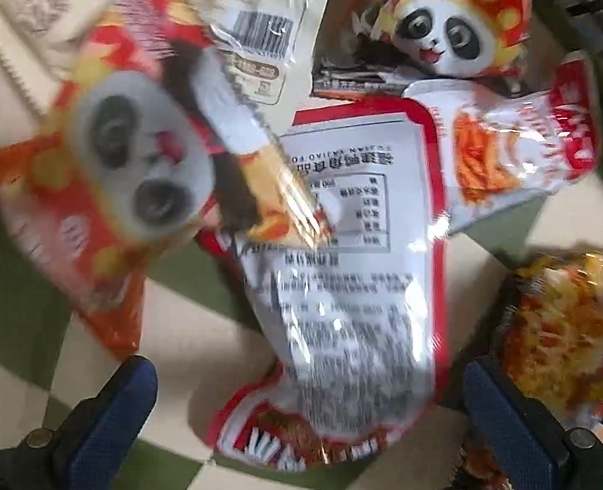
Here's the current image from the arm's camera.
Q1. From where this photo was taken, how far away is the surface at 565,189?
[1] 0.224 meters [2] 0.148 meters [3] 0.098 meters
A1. [2] 0.148 meters

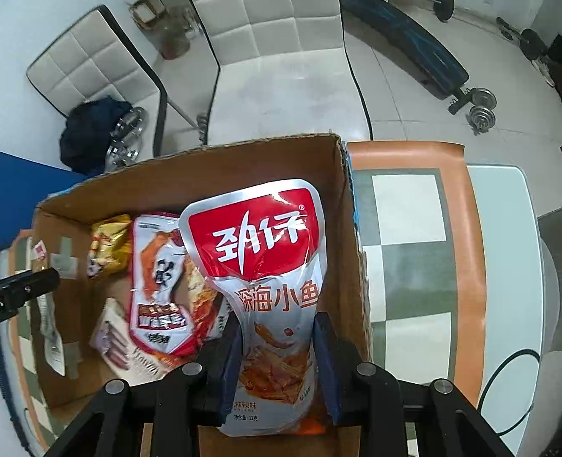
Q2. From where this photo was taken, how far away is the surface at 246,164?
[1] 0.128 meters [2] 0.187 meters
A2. [2] 0.187 meters

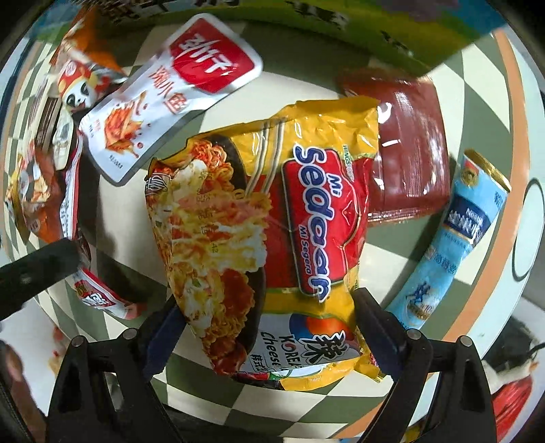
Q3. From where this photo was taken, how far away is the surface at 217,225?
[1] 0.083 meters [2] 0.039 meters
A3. [1] 0.083 meters

